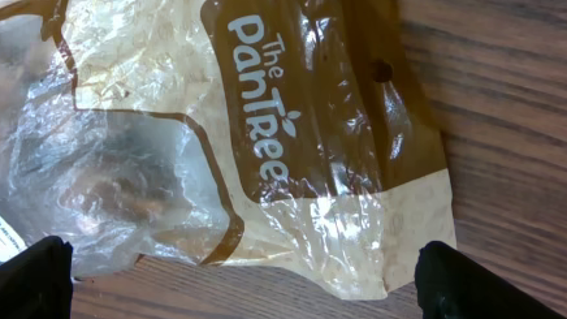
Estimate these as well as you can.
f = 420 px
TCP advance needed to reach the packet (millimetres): 56
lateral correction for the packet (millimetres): 31 left
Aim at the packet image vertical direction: up
